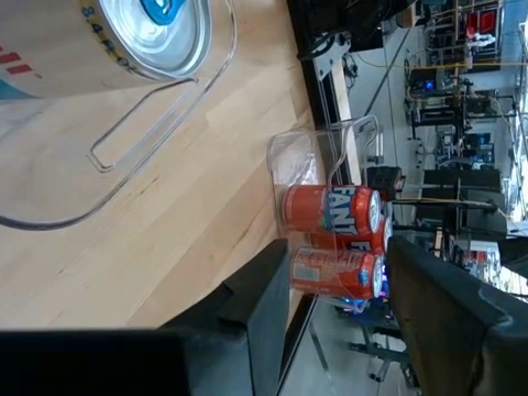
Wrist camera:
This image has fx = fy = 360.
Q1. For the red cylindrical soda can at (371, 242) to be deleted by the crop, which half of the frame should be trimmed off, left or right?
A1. right

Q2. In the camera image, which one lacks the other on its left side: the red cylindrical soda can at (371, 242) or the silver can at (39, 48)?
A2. the silver can

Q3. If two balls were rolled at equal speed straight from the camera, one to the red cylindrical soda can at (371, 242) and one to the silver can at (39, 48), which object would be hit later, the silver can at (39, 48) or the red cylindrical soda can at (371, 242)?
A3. the red cylindrical soda can

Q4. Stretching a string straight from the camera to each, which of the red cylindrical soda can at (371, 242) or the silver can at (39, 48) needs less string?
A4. the silver can

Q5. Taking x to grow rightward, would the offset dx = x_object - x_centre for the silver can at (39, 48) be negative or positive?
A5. negative

